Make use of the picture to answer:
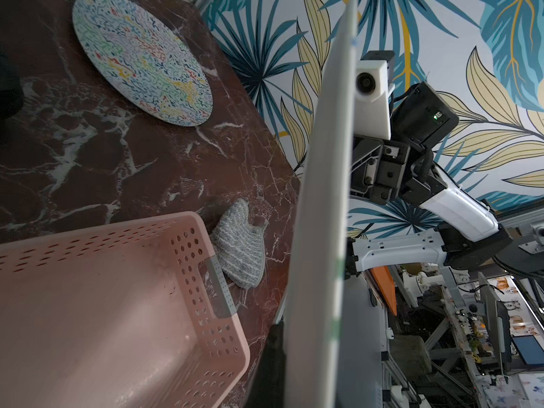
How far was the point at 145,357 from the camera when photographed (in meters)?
0.296

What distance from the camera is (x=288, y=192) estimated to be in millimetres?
723

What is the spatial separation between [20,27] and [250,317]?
0.524 meters

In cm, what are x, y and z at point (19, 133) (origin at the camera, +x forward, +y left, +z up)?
(29.0, 29.0, 7.7)

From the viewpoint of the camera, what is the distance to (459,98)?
0.579m

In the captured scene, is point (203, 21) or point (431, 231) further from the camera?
point (203, 21)

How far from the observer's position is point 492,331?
0.603 m

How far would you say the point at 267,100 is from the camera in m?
0.785

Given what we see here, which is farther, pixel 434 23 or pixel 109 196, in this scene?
pixel 434 23

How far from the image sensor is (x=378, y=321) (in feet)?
2.930

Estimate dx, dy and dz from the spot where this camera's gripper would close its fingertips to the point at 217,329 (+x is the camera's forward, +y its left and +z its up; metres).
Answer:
(0.232, 0.083, -0.114)

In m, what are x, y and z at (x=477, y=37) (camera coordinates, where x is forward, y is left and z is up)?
(0.515, -0.503, 0.381)

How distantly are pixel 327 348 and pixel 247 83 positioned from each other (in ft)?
2.777

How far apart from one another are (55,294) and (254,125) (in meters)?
0.579

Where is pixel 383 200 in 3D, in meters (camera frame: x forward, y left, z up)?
(0.263, -0.134, 0.004)

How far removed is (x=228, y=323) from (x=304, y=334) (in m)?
0.283

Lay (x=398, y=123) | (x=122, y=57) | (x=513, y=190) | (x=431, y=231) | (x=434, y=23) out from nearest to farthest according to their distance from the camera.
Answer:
(x=398, y=123) → (x=122, y=57) → (x=431, y=231) → (x=434, y=23) → (x=513, y=190)

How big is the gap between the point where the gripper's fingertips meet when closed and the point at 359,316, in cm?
81.9

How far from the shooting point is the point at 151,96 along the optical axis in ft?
1.459

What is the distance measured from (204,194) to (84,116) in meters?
0.204

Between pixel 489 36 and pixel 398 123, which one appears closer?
pixel 398 123

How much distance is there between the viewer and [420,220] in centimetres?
77.4

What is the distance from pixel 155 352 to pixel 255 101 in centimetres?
71.9

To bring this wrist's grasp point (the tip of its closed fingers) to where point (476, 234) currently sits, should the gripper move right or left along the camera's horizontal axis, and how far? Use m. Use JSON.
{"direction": "right", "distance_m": 0.390}

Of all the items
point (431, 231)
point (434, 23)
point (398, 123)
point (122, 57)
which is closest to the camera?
point (398, 123)

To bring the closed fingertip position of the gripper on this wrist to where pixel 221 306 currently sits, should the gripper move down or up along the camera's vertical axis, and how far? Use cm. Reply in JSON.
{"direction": "down", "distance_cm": 8.1}

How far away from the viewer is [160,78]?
1.571 feet
